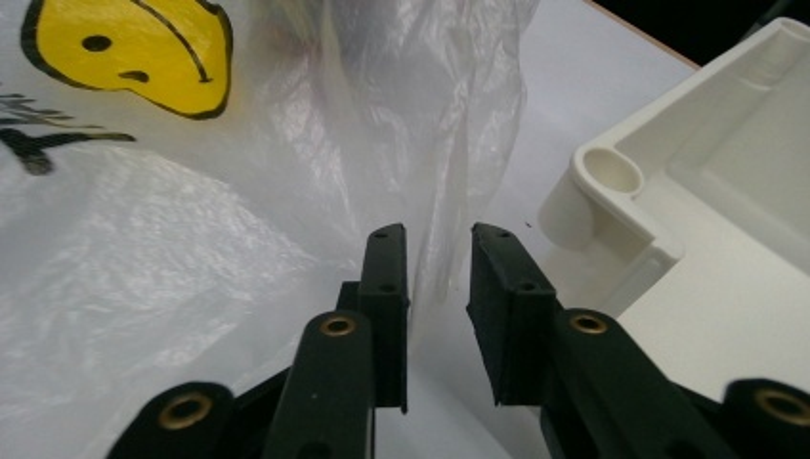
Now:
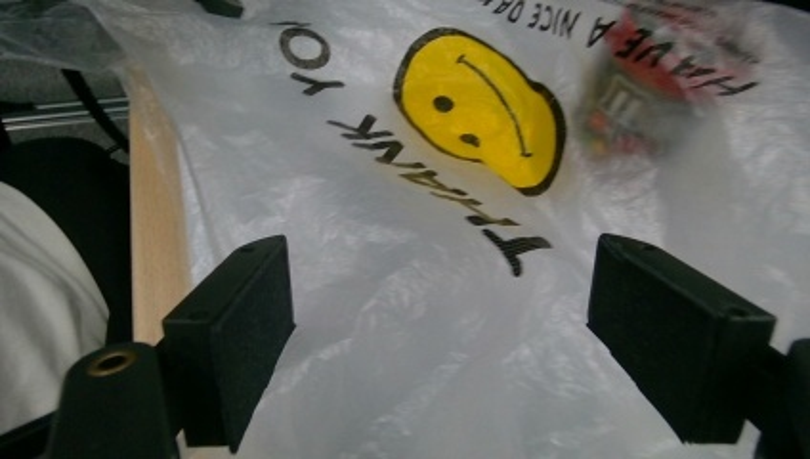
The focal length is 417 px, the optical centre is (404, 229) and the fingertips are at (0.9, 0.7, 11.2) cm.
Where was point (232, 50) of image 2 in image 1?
out of view
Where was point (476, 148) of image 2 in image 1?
[143, 83]
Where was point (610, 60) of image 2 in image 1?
out of view
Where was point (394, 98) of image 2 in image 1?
[19, 39]
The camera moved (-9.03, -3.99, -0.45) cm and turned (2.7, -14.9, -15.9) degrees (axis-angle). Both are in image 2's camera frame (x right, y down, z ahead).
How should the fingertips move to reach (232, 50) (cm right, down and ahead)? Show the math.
Same point in image 1: out of view, so can't triangulate
Depth ≈ 24.4 cm
Right of the camera = (x - centre x) * depth / focal length = (232 - 404) * 24.4 / 417 = -10.1 cm
Down from the camera = (y - centre y) * depth / focal length = (50 - 229) * 24.4 / 417 = -10.5 cm
Offset = (right, down, depth) - fingertips = (-10.1, -10.5, 24.4) - (0.9, 0.7, 11.2) = (-11.0, -11.2, 13.2) cm
If I closed now, would that point be between the fingertips? no
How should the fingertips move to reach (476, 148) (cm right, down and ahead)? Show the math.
Same point in image 1: (143, 83)
Lens distortion: small
Corrected for the turn = (143, 83) rotated by (-2.7, 14.9, 15.9) degrees = (317, 74)
Disparity in x = 317 - 476 = -159 px
Pixels from centre = 317 - 404 = -87 px
Depth = (focal length * move right - pixels from centre * move ahead) / disparity = (417 * (-9.03) - (-87) * (-0.45)) / (-159) = (-3765.51 - 39.15) / (-159) = -3804.66 / (-159) = 23.9 cm
Right of the camera = (x - centre x) * depth / focal length = (476 - 404) * 23.9 / 417 = 4.1 cm
Down from the camera = (y - centre y) * depth / focal length = (148 - 229) * 23.9 / 417 = -4.6 cm
Offset = (right, down, depth) - fingertips = (4.1, -4.6, 23.9) - (0.9, 0.7, 11.2) = (3.2, -5.3, 12.7) cm
If I closed now, would that point be between the fingertips? no
